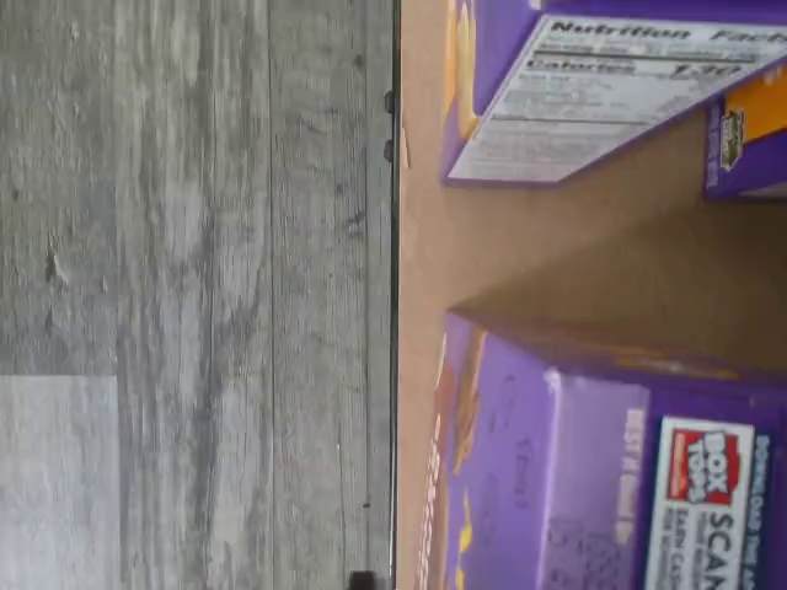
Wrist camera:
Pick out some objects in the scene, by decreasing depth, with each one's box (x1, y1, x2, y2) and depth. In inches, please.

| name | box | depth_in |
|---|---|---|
| purple snack box | [705, 64, 787, 200] | 10.3 |
| purple snack box | [441, 0, 787, 184] | 5.7 |
| purple snack box | [414, 313, 787, 590] | 4.0 |

